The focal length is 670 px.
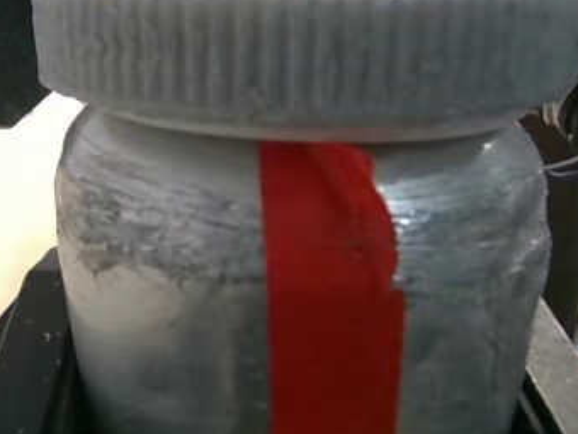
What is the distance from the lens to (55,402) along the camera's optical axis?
6.0 cm

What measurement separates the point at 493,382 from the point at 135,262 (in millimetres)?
33

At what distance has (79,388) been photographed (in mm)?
65

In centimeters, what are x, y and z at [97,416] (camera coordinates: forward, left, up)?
(6.4, 1.9, -1.9)

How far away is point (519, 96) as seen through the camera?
0.194ft

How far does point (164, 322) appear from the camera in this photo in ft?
0.18

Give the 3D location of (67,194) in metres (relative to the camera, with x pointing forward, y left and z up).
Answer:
(0.059, 0.020, 0.002)

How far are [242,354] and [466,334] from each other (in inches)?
0.75

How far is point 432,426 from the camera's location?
60 millimetres

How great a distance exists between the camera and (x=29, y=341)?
2.58 inches

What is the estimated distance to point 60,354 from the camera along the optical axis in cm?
6.4

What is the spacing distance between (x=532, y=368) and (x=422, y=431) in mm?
16

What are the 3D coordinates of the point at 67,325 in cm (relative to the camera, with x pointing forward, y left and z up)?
(6.8, 2.3, -1.1)

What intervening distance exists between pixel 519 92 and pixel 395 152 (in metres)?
0.01

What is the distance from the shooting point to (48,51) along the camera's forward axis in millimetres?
59

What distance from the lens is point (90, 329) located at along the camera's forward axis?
0.199 ft

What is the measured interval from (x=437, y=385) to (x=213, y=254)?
0.073 feet
